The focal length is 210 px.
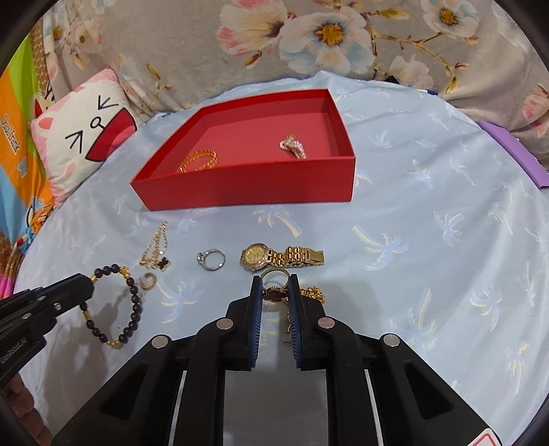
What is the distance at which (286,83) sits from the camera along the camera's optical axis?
16.72 inches

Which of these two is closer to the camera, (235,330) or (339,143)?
(235,330)

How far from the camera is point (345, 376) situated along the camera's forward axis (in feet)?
0.168

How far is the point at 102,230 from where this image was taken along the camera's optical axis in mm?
236

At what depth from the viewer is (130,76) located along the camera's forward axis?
0.411m

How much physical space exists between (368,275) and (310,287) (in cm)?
4.4

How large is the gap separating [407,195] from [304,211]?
0.110 meters

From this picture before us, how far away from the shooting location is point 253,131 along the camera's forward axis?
324 mm

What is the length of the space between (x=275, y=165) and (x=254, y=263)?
8.1cm

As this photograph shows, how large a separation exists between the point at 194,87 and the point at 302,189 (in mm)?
527

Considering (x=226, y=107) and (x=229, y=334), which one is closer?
(x=229, y=334)

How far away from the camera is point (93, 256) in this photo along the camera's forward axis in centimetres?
20.5

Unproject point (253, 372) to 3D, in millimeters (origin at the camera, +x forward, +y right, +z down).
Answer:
(113, -14, 90)

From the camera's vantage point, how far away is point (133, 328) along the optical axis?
138 millimetres

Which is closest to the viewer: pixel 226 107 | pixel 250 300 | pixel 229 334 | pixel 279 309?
pixel 229 334

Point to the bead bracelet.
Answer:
(129, 302)

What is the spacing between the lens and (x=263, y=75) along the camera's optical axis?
44.1 centimetres

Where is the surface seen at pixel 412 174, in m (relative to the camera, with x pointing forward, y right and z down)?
(0.202, 0.158, -0.065)
